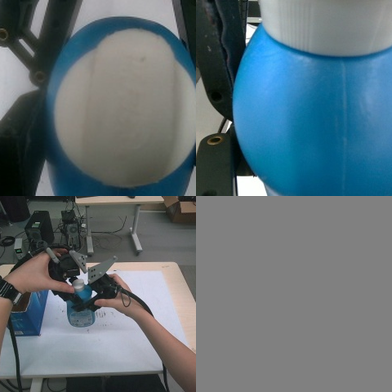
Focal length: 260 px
> Does the cap at 127,118 sit beyond the 5 in mark from the camera?
no
> Does point 25,100 sit beyond the 6.5 in mark from the camera?
no
> Does point 31,69 sit beyond the 2 in mark from the camera?
yes
> Does point 12,182 sit beyond the 4 in mark from the camera?
no
> Does point 88,155 sit beyond the 2 in mark from the camera?
yes
> Does point 158,83 sit beyond the 5 in mark from the camera?
no
> What is the distance between the camera and point 52,159?
3.5 in
> Point 105,92 is how far from the camera?
2.9 in
